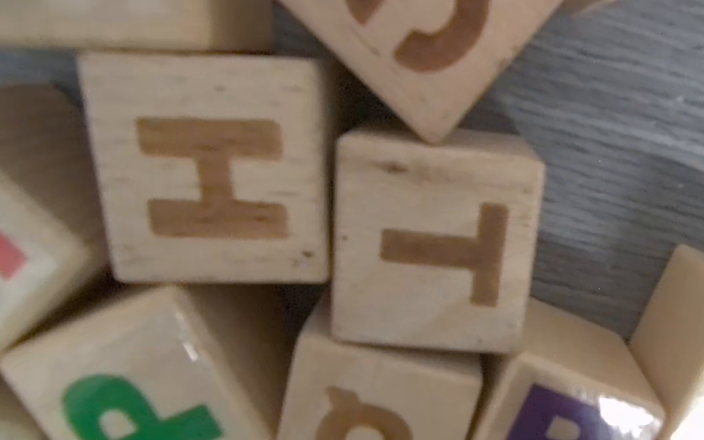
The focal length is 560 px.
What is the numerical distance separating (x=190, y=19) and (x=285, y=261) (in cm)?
3.0

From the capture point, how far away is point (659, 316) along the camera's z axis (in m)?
0.10

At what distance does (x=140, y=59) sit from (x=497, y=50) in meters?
0.04

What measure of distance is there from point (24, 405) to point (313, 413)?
0.04 metres

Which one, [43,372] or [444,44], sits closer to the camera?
[444,44]

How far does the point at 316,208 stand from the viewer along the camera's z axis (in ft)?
0.27

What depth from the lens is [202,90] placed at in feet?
0.26

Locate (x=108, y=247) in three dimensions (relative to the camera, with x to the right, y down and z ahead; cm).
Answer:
(-3.4, 0.4, 9.5)

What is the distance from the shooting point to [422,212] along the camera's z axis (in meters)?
0.08

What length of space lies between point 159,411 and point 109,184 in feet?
0.11

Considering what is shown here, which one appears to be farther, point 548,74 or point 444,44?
point 548,74

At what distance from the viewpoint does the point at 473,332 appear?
0.08 metres

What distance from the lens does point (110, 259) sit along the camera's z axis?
0.320ft

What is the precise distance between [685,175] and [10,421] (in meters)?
0.12

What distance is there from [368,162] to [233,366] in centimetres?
3.8

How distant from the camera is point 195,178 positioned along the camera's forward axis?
3.27 inches

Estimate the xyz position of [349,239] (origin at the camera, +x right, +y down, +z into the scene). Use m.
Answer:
(0.001, 0.003, 0.082)

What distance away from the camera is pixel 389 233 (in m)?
0.08

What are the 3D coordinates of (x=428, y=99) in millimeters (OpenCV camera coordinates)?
(11, -15, 75)

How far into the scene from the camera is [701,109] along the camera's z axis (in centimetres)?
9.7
